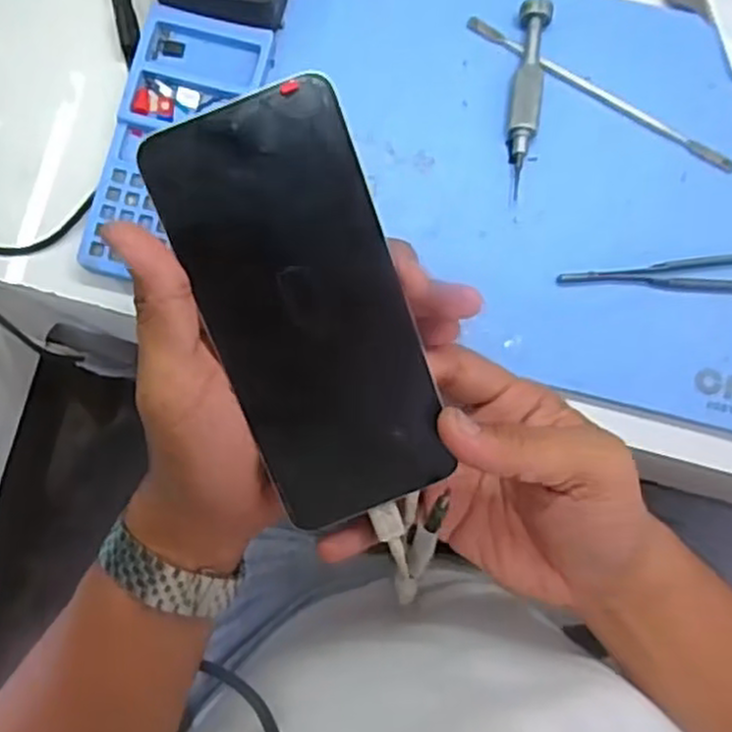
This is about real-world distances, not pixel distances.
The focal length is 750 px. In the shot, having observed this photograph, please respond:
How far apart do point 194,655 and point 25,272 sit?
0.23 m

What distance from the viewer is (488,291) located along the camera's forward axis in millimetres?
406

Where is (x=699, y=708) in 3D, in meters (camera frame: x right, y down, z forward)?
(0.151, 0.157, 0.353)

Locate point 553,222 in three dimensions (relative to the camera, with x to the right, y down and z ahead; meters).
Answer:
(0.097, -0.075, 0.411)

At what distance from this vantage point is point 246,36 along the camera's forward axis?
415 mm

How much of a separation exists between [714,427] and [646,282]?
8.2 cm

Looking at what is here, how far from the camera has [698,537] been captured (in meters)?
0.59

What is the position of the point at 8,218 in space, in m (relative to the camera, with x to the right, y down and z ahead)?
(-0.200, -0.082, 0.409)

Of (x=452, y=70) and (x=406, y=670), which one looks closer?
(x=406, y=670)

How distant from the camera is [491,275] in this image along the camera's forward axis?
407 millimetres

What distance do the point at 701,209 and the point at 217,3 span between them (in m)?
0.28

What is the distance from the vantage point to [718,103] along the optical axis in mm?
425

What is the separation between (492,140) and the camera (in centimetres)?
41.8

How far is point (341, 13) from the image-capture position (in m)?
0.43

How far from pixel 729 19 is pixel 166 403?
376mm

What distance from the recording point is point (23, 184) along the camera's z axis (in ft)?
1.35

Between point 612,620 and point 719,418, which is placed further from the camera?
point 719,418

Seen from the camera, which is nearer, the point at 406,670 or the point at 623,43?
the point at 406,670

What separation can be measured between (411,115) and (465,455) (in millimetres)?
209

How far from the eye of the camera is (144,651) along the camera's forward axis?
32.4 cm

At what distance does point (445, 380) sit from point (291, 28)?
228mm
